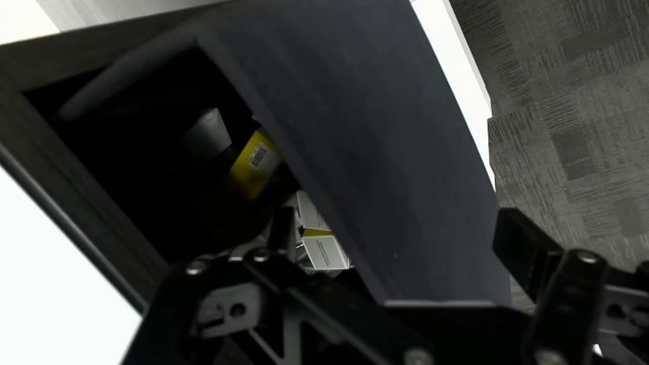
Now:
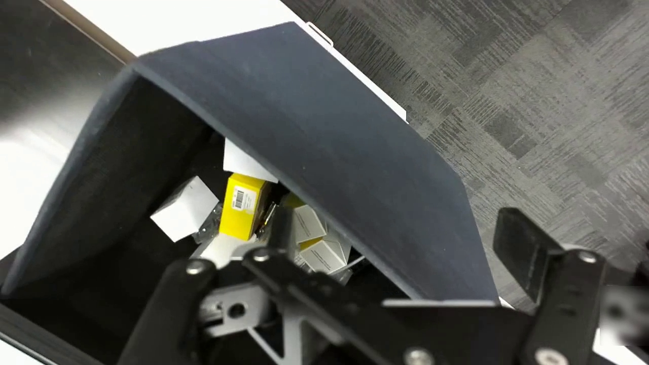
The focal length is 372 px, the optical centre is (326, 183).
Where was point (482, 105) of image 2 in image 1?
[563, 110]
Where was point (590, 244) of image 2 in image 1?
hidden
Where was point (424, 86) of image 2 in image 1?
[512, 66]
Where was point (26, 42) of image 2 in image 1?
out of view
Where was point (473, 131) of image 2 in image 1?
[538, 134]
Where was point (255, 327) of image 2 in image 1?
on the gripper
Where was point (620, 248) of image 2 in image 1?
hidden
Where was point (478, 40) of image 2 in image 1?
[598, 36]
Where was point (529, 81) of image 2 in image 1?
[626, 103]
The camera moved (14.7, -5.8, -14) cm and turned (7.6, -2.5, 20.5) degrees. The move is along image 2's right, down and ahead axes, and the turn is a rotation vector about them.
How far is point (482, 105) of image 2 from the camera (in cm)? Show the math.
In image 1: (563, 110)
Lens distortion: small
With the camera's turn undone = (563, 110) rotated by (-7.6, 2.5, -20.5) degrees = (546, 78)
Shift in x = 546 - 482 = 64 px
Pixels from centre = 546 - 326 = 220 px
Depth = (focal length * move right - pixels from centre * move ahead) / shift = (372 * 14.7 - 220 * (-14)) / 64 = (5468.4 - (-3080)) / 64 = 8548.4 / 64 = 133.6 cm
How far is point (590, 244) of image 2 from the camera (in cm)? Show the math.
In image 1: hidden, so can't triangulate
Estimated depth ≈ 153.9 cm
